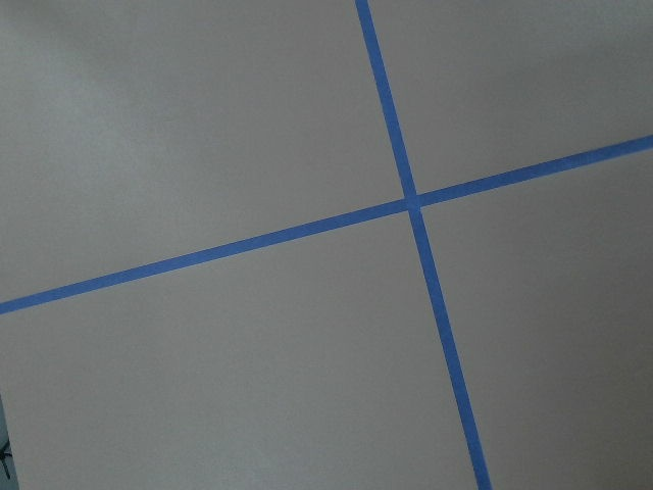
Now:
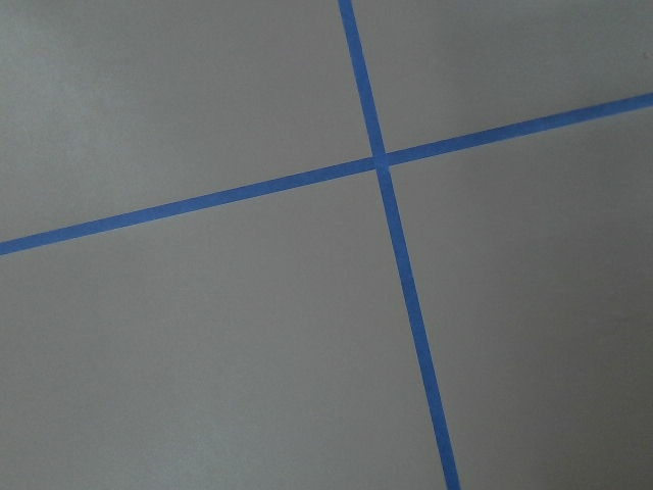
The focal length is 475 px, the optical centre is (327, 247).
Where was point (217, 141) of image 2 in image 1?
[260, 188]
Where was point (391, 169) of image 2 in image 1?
[422, 210]
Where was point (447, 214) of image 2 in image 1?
[479, 252]
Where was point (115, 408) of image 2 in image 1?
[171, 437]
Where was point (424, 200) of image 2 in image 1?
[456, 239]
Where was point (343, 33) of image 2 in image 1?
[374, 83]
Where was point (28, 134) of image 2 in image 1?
[90, 186]
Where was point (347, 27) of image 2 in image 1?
[378, 77]
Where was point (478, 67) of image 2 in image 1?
[504, 110]
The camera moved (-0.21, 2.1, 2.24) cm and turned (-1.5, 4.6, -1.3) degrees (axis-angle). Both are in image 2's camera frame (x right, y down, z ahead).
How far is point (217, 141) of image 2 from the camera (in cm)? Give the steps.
In image 1: (260, 188)
Lens distortion: small
With the camera's turn undone = (260, 188) rotated by (1.5, -4.6, 1.3) degrees = (222, 172)
Parallax in y = 172 − 141 = 31 px
Pixels from centre = 172 − 247 = -75 px
Depth = (focal length × move down − pixels from centre × move ahead) ÷ parallax = (475 × 2.1 − (-75) × 2.24) ÷ 31 = (997.5 − (-168)) ÷ 31 = 1165.5 ÷ 31 = 37.6 cm
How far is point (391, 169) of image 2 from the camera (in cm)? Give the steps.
In image 1: (422, 210)
Lens distortion: small
With the camera's turn undone = (422, 210) rotated by (1.5, -4.6, 1.3) degrees = (384, 200)
Parallax in y = 200 − 169 = 31 px
Pixels from centre = 200 − 247 = -47 px
Depth = (focal length × move down − pixels from centre × move ahead) ÷ parallax = (475 × 2.1 − (-47) × 2.24) ÷ 31 = (997.5 − (-105.28)) ÷ 31 = 1102.78 ÷ 31 = 35.6 cm
